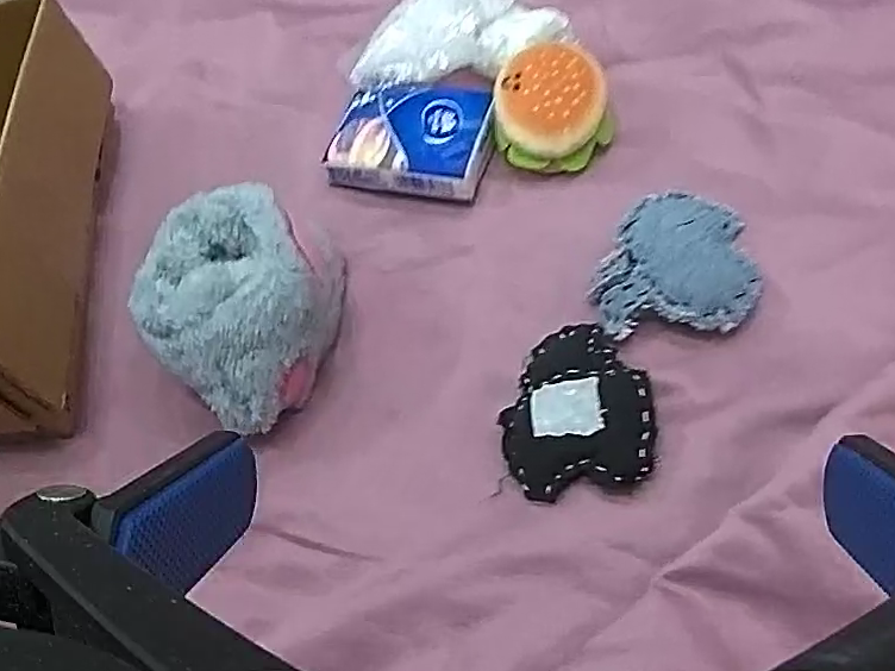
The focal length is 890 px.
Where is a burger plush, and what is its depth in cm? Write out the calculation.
Position in the image: (552, 107)
Edge pixels: (494, 110), (609, 105)
Size in the image = √((609 − 494)² + (110 − 105)²) = 115 px
Real size ≈ 5.0 cm
Distance from the camera = focal length × real size ÷ size in the image = 890 × 5.0 ÷ 115 = 38.7 cm
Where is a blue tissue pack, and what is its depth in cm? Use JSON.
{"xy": [415, 136], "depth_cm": 39.6}
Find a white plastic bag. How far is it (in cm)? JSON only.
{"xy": [444, 17], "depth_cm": 42.5}
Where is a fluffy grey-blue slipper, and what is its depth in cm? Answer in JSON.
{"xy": [235, 301], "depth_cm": 32.0}
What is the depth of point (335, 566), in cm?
30.9
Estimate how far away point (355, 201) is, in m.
0.407
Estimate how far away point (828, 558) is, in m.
0.277
